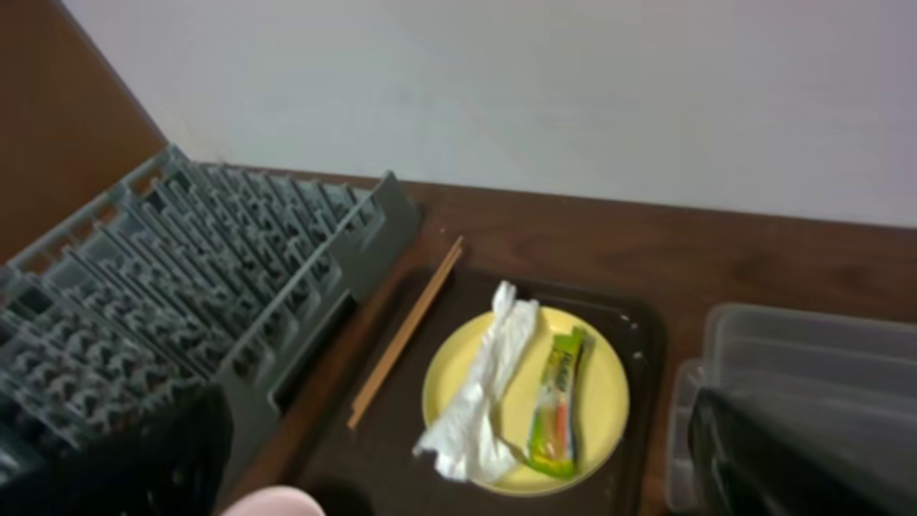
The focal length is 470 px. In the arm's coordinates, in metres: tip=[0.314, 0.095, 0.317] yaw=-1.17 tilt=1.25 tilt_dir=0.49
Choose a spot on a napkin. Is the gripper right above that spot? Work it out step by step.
Napkin: pixel (473, 452)
Going straight down, the gripper lands: below the picture
Offset right in the picture ≈ -0.062 m
Offset up in the picture ≈ 0.125 m
Picture right, in the arm's axes = (cos(yaw), sin(yaw)) = (cos(-1.17), sin(-1.17)) = (0.390, -0.921)
Picture up, in the arm's axes = (-sin(yaw), cos(yaw)) = (0.921, 0.390)
Move = offset right * picture right + offset up * picture up = -0.062 * (0.390, -0.921) + 0.125 * (0.921, 0.390) = (0.091, 0.106) m
Goal = tip + move = (0.314, 0.095) + (0.091, 0.106) = (0.405, 0.201) m
Distance to move = sqrt(0.091^2 + 0.106^2) = 0.140 m
Lined up (within 0.02 m)? 0.140 >= 0.02, so no
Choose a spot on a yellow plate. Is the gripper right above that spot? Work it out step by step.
Yellow plate: pixel (603, 400)
Going straight down, the gripper lands: below the picture
Offset right in the picture ≈ 0.052 m
Offset up in the picture ≈ 0.167 m
Picture right, in the arm's axes = (cos(yaw), sin(yaw)) = (cos(-1.17), sin(-1.17)) = (0.390, -0.921)
Picture up, in the arm's axes = (-sin(yaw), cos(yaw)) = (0.921, 0.390)
Move = offset right * picture right + offset up * picture up = 0.052 * (0.390, -0.921) + 0.167 * (0.921, 0.390) = (0.174, 0.017) m
Goal = tip + move = (0.314, 0.095) + (0.174, 0.017) = (0.488, 0.112) m
Distance to move = sqrt(0.174^2 + 0.017^2) = 0.175 m
Lined up (within 0.02 m)? 0.175 >= 0.02, so no
